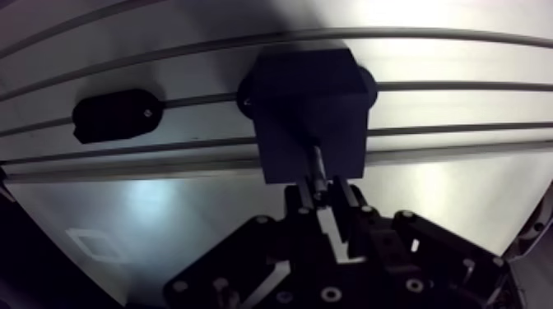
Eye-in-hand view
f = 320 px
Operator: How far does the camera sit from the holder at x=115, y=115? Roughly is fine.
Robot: About 0.27 m.
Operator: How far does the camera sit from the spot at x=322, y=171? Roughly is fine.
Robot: About 0.19 m.
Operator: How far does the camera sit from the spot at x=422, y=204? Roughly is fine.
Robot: About 0.34 m.
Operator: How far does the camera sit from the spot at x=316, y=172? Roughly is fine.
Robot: About 0.19 m.
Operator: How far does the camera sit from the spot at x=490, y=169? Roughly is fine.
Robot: About 0.29 m.
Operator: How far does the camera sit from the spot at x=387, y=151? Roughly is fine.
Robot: About 0.30 m.
